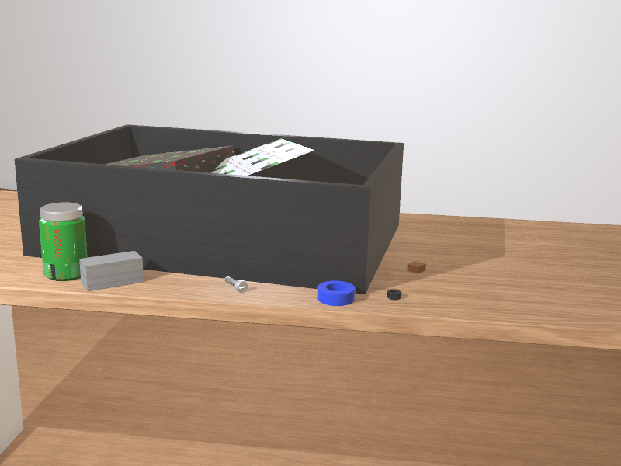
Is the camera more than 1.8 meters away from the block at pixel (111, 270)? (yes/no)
No.
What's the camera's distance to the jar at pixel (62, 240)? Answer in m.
1.16 meters.
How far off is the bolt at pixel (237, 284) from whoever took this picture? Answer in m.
1.15 meters.
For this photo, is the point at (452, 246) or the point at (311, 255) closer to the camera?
The point at (311, 255).
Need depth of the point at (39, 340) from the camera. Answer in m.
2.42 meters.
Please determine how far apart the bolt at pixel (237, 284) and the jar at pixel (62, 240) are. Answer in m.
0.28 meters.
